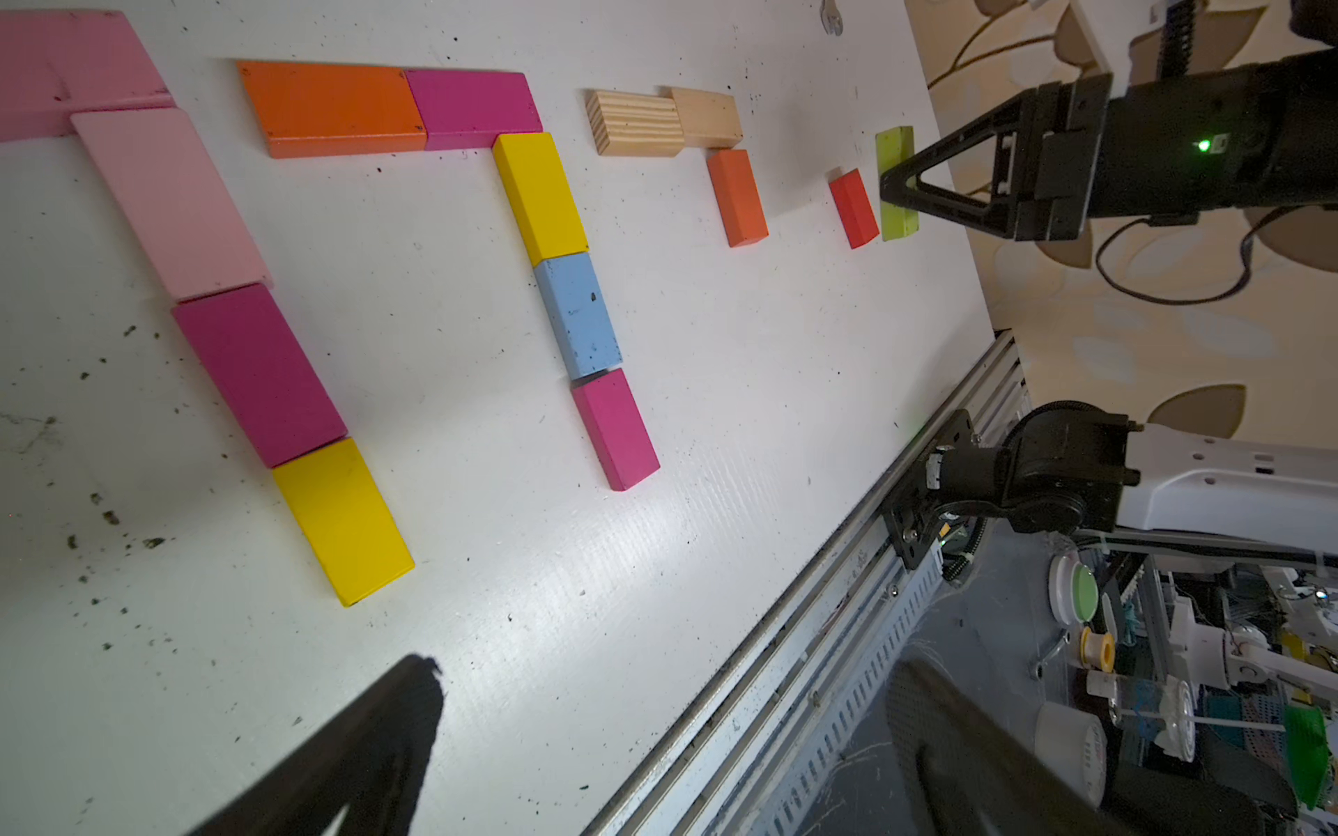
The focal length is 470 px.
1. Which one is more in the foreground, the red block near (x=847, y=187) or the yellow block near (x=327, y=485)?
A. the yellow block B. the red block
A. the yellow block
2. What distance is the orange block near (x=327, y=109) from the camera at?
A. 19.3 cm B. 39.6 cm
A. 19.3 cm
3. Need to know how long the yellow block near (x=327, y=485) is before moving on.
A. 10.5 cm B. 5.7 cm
B. 5.7 cm
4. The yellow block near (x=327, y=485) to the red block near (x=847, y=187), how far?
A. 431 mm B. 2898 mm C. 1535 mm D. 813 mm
A. 431 mm
